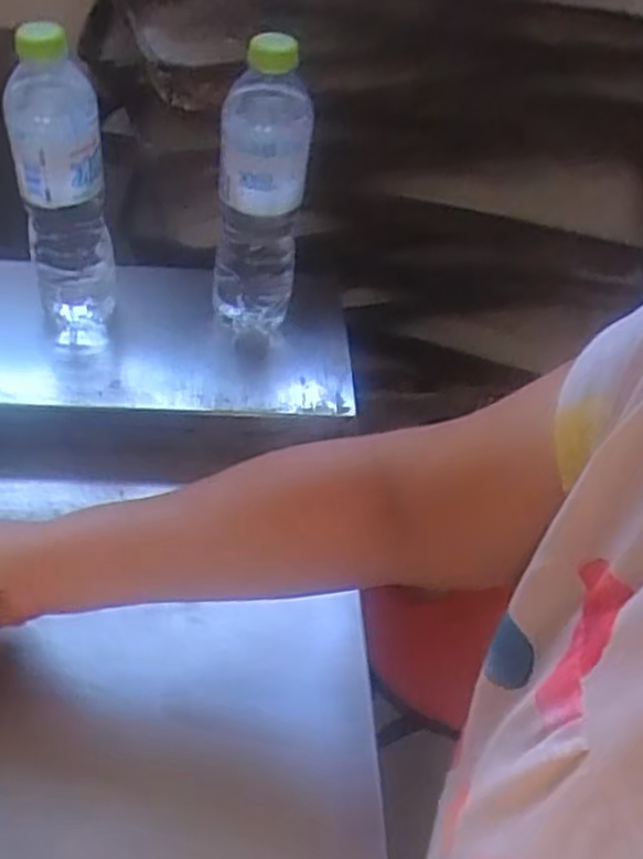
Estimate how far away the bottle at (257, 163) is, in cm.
61.5
